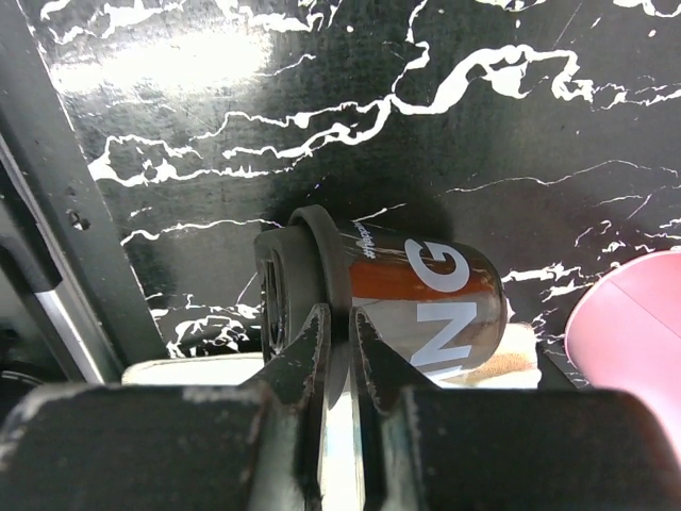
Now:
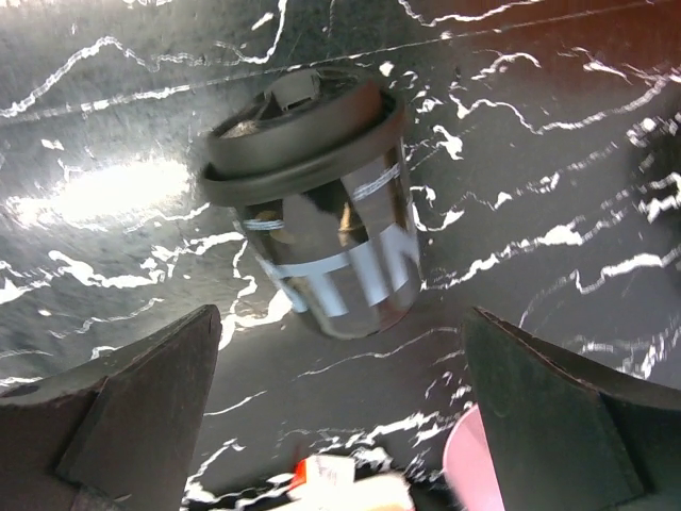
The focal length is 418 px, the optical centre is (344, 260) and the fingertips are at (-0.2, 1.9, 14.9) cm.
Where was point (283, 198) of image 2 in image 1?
out of view
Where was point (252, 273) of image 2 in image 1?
[428, 38]
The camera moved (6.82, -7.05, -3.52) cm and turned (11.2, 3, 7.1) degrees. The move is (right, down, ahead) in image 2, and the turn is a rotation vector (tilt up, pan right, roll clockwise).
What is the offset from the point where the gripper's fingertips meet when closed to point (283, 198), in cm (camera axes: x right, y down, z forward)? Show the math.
In image 1: out of view, so can't triangulate
Depth ~ 14.9 cm
Right of the camera = (x - centre x) * depth / focal length = (283 - 344) * 14.9 / 418 = -2.2 cm
Down from the camera = (y - centre y) * depth / focal length = (198 - 260) * 14.9 / 418 = -2.2 cm
Offset = (right, down, depth) - fingertips = (-2.2, -2.2, 14.9) - (-0.2, 1.9, 14.9) = (-2.0, -4.1, 0.0) cm
If I closed now, would that point be between the fingertips? no
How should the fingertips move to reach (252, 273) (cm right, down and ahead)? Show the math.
In image 1: (428, 38)
Lens distortion: small
Corrected for the turn = (428, 38) rotated by (-11.2, -3, -7.1) degrees = (379, 129)
Parallax in y = 129 - 273 = -144 px
Pixels from centre = 129 - 260 = -131 px
Depth = (focal length * move down - pixels from centre * move ahead) / parallax = (418 * (-7.05) - (-131) * (-3.52)) / (-144) = (-2946.9 - 461.12) / (-144) = -3408.02 / (-144) = 23.7 cm
Right of the camera = (x - centre x) * depth / focal length = (252 - 344) * 23.7 / 418 = -5.2 cm
Down from the camera = (y - centre y) * depth / focal length = (273 - 260) * 23.7 / 418 = 0.7 cm
Offset = (right, down, depth) - fingertips = (-5.2, 0.7, 23.7) - (-0.2, 1.9, 14.9) = (-5.0, -1.2, 8.8) cm
If I closed now, would that point be between the fingertips? no
